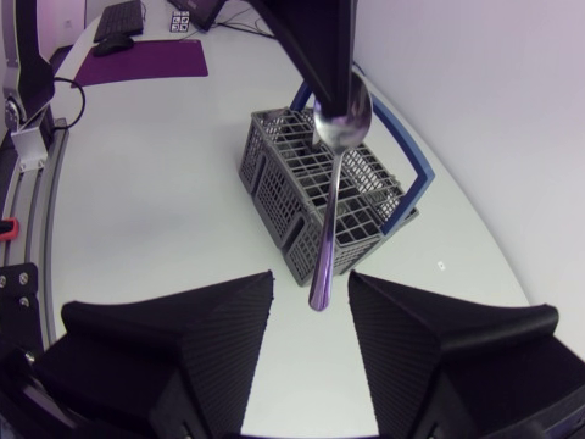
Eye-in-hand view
(1) Camera distance of pixel (350, 79)?
1) 12.4 centimeters 2) 21.2 centimeters
Solution: 1)
(2) Farther one, pixel (207, 54) or pixel (367, 389)?
1) pixel (207, 54) 2) pixel (367, 389)
Solution: 1)
(3) Please tell me whether pixel (251, 99) or pixel (343, 338) is farther from the camera.
1) pixel (343, 338) 2) pixel (251, 99)
Solution: 2)
(4) If you stretched a string from pixel (350, 79) straight to pixel (343, 338), how long would it be?
1) 15.0 centimeters 2) 7.2 centimeters 3) 31.2 centimeters
Solution: 3)
(5) Determine the distance from pixel (207, 54) to pixel (367, 389).
1) 59.0 centimeters 2) 82.7 centimeters 3) 42.0 centimeters
Solution: 2)
(6) Give me the range from the camera to pixel (410, 26).
1) 144.1 centimeters 2) 30.1 centimeters 3) 13.7 centimeters 4) 65.8 centimeters
Solution: 4)
(7) Under 3 centimeters from the camera, pixel (149, 384)?
1) Yes 2) No
Solution: 2)
